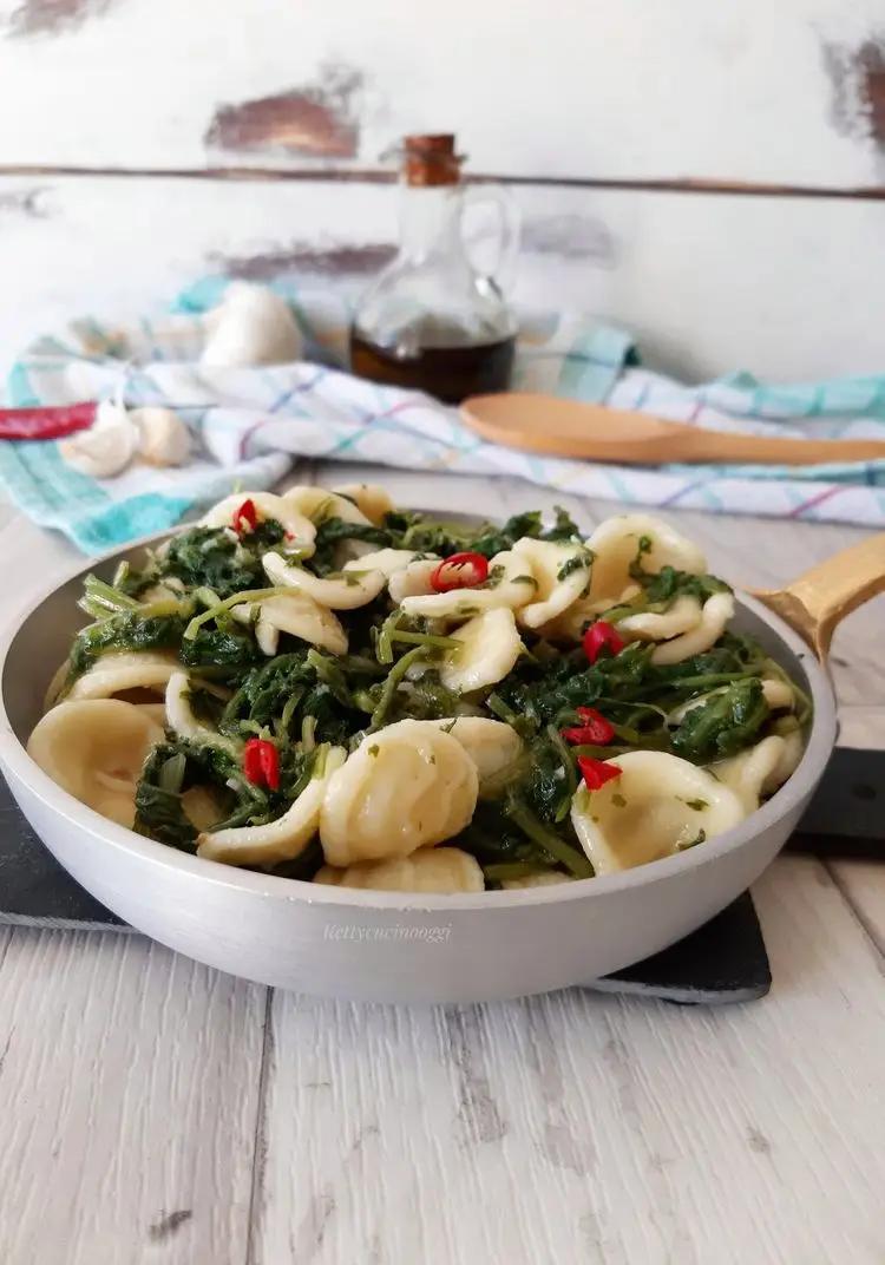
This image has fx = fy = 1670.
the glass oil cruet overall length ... 15.3 centimetres
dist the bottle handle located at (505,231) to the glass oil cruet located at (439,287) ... 6.2 centimetres
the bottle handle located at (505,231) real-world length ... 6.4 centimetres
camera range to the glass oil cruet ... 99.3 centimetres
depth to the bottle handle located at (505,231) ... 101.9 centimetres
